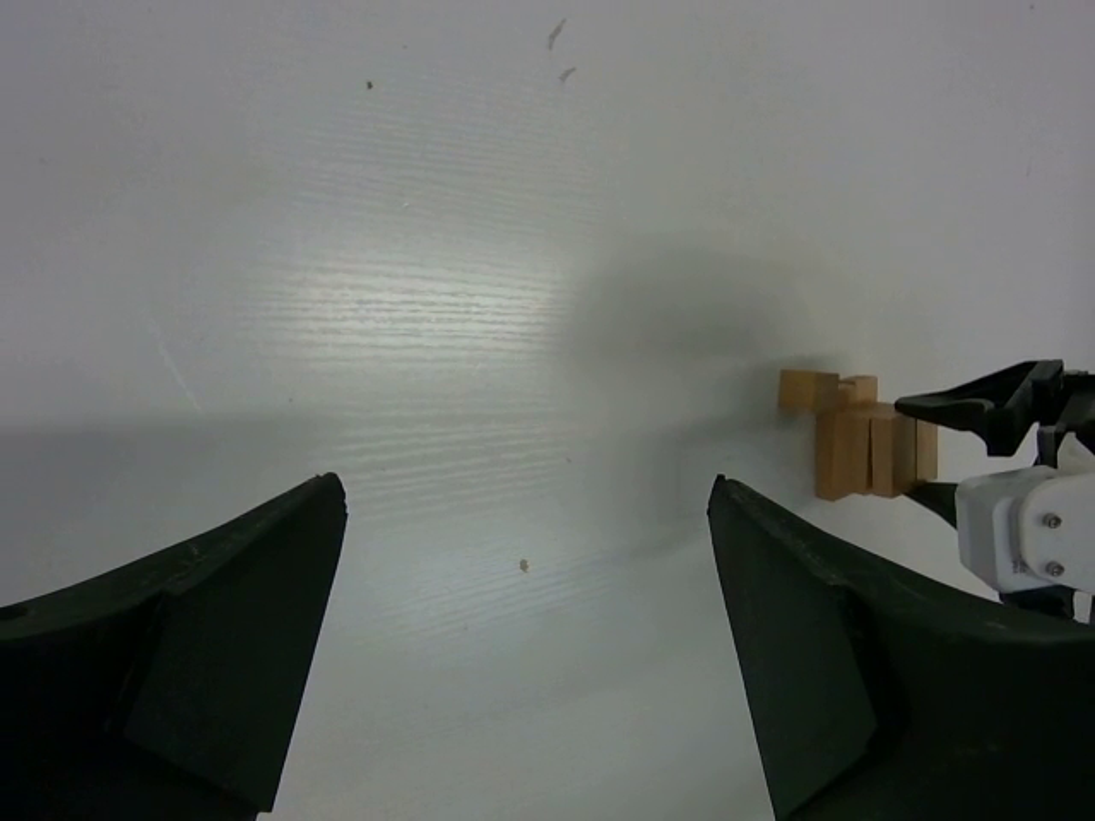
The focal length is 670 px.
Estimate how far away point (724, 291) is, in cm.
37.4
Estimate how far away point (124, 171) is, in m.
0.217
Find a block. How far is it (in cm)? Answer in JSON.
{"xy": [811, 392], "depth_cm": 39.4}
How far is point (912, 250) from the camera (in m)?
0.473
